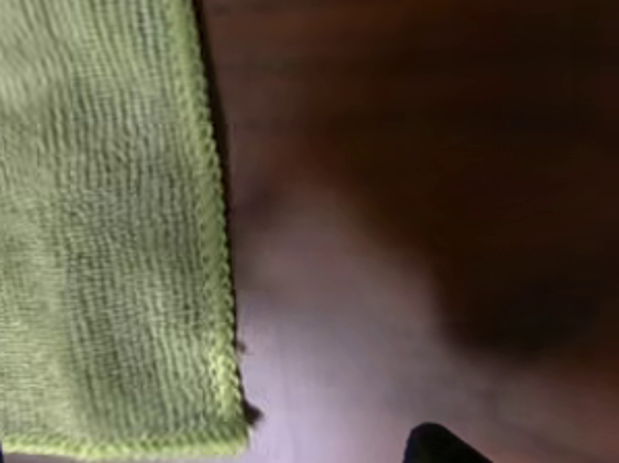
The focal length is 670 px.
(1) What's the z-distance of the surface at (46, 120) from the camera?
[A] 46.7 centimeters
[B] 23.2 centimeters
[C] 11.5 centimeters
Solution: C
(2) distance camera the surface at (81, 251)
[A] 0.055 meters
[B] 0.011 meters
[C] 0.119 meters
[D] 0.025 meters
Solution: C
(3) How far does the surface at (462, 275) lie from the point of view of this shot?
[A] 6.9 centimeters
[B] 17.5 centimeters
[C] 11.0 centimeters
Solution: C
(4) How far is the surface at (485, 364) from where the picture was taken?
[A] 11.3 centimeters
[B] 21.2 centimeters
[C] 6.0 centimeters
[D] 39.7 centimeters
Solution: A
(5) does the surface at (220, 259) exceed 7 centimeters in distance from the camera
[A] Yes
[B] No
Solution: A
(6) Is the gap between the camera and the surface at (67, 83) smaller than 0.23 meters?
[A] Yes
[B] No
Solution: A
